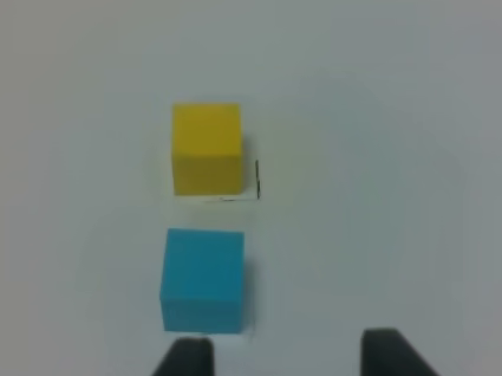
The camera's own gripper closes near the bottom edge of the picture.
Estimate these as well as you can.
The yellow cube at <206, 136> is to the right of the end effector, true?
Nope
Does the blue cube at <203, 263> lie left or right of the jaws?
Left
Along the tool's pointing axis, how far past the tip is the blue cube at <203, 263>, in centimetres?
22.8 centimetres
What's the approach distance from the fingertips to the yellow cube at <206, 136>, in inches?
11.8 inches
